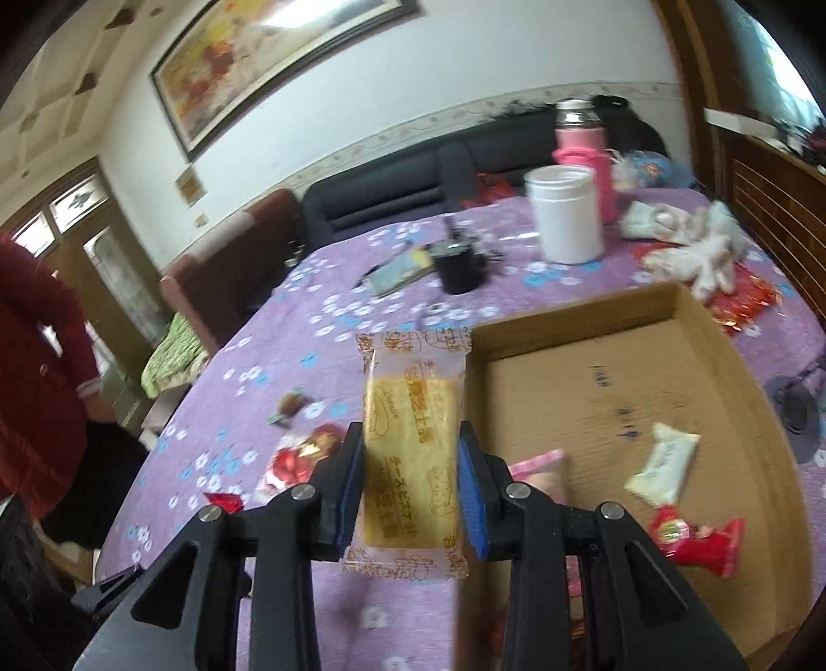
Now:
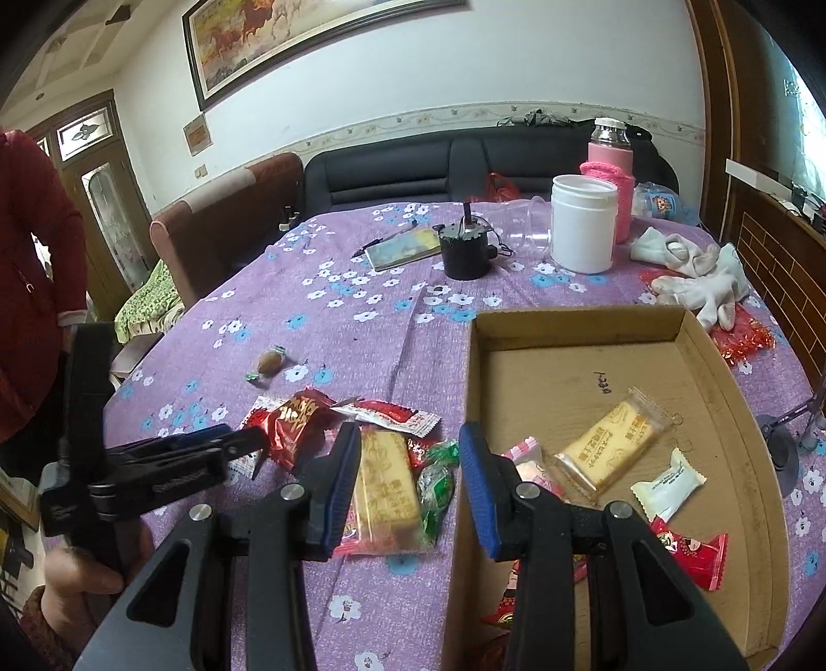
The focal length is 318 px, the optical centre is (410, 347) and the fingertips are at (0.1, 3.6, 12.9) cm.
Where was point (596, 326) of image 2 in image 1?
[590, 319]
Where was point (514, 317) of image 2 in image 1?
[508, 325]
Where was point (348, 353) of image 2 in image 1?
[359, 385]
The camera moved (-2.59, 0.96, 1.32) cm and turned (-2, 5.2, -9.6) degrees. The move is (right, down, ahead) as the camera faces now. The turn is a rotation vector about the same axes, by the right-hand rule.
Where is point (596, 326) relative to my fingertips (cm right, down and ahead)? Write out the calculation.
In image 1: (590, 319)
Lens distortion: too large to triangulate
Depth ≈ 23.3 cm
Right of the camera ≈ 15.6 cm
Down from the camera ≈ -1.7 cm
From the fingertips = (right, down, depth) − fingertips = (15.6, -1.7, 23.3) − (0.1, 3.6, 12.9) = (15.5, -5.3, 10.4) cm
Between the fingers? no
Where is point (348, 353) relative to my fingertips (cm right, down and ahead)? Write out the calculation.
In image 1: (359, 385)
Lens distortion: small
Without the rotation = (359, 385) rotated by (2, -5.2, 9.6) degrees = (324, 363)
Disparity in x = 324 − 348 = -24 px
Pixels from centre = 324 − 410 = -86 px
Depth = (focal length × move right − pixels from centre × move ahead) / disparity = (318 × (-2.59) − (-86) × 1.32) / (-24) = (-823.62 − (-113.52)) / (-24) = -710.1 / (-24) = 29.6 cm
Right of the camera = (x − centre x) × depth / focal length = (348 − 410) × 29.6 / 318 = -5.8 cm
Down from the camera = (y − centre y) × depth / focal length = (353 − 347) × 29.6 / 318 = 0.6 cm
From the fingertips = (right, down, depth) − fingertips = (-5.8, 0.6, 29.6) − (0.1, 3.6, 12.9) = (-5.9, -3.0, 16.7) cm
Between the fingers? no
